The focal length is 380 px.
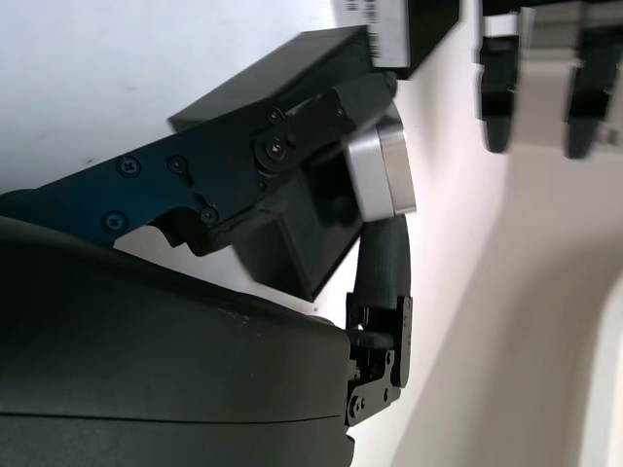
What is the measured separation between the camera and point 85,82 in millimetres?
103

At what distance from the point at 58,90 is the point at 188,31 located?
47mm

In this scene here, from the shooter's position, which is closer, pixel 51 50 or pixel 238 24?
pixel 51 50

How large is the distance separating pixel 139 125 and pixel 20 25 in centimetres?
3.5

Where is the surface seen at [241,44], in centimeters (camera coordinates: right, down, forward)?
(-2.9, -7.2, 14.3)

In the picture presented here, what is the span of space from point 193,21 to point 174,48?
0.040 ft

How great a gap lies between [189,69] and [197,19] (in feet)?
0.054

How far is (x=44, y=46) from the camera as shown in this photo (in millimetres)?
94

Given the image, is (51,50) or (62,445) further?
(51,50)

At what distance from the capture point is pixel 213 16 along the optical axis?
13.1cm

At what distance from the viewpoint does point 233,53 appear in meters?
0.141

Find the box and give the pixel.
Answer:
(298, 243)

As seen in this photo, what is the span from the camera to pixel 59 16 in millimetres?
96

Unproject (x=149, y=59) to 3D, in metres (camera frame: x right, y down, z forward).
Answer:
(-0.052, -0.053, 0.116)

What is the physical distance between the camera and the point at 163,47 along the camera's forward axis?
11.8 cm

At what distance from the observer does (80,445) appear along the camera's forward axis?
0.162ft

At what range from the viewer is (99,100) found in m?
0.107
